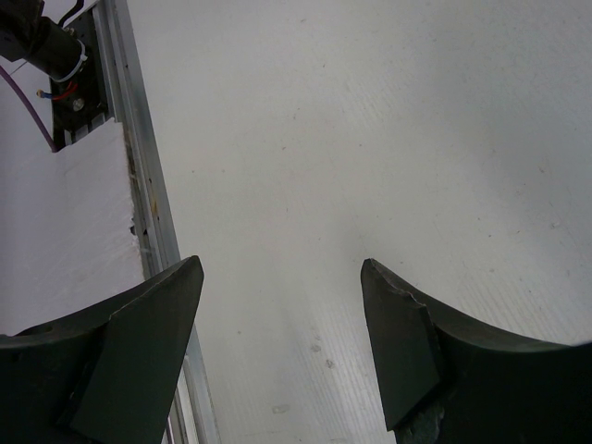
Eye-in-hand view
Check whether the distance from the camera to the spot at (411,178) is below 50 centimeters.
yes
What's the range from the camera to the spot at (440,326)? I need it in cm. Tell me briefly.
The z-distance from the camera to the spot at (440,326) is 8.2 centimeters.
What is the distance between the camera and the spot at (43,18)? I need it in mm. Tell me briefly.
Relative to the camera, the spot at (43,18) sits at a depth of 443 millimeters.
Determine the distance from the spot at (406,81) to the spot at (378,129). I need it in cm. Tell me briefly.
Taking depth into account, the spot at (406,81) and the spot at (378,129) are 4.8 centimeters apart.
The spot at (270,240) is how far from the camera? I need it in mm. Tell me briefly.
The spot at (270,240) appears at a camera distance of 314 millimeters.
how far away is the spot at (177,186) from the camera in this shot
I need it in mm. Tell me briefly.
Seen from the camera, the spot at (177,186) lies at a depth of 374 millimeters.
